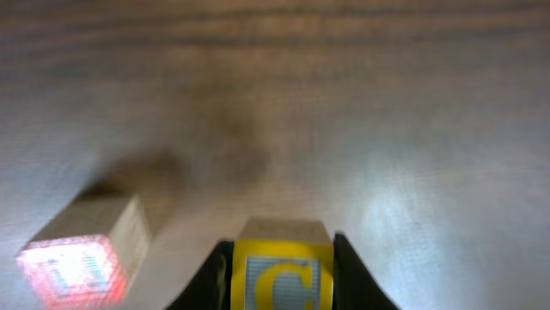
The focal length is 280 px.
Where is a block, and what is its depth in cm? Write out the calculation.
Pixel: (284, 253)
Edges: (233, 264), (333, 264)
Size in pixels = 333 − 233 = 100 px
Real size ≈ 2.9 cm
Distance from the camera = focal length × real size / size in pixels = 280 × 2.9 / 100 = 8.1 cm
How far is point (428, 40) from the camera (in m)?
0.114
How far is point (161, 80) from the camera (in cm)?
11.2
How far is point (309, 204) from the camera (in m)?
0.140
